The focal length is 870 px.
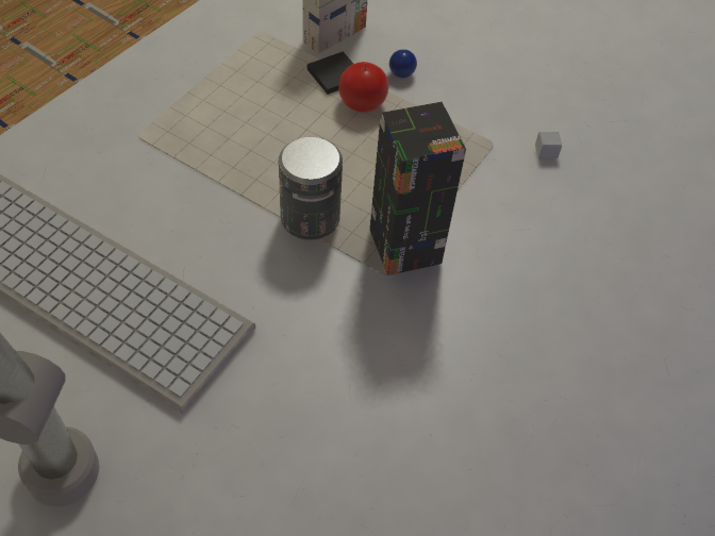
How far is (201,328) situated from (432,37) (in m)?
0.606

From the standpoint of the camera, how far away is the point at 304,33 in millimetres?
1266

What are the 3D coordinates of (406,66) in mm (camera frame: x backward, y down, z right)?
(-1217, -282, 69)

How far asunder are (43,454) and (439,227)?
483mm

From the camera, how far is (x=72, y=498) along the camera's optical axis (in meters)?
0.843

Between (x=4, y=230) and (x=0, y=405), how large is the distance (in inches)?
15.15

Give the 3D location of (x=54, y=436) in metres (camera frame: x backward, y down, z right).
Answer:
(-0.779, 0.153, -0.275)

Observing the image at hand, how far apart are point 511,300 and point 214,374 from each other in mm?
356

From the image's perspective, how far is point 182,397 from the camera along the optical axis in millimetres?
913

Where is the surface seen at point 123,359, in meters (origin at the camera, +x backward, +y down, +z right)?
(-0.933, 0.100, -0.253)

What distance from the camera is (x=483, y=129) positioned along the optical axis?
119.2 cm

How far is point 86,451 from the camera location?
84.9 cm

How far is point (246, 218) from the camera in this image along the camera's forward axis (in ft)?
3.541

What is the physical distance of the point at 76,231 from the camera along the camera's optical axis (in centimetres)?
103.7

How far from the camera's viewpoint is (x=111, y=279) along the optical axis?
99.8 cm

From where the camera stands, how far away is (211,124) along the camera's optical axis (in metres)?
1.170

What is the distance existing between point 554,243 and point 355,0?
46.4 centimetres
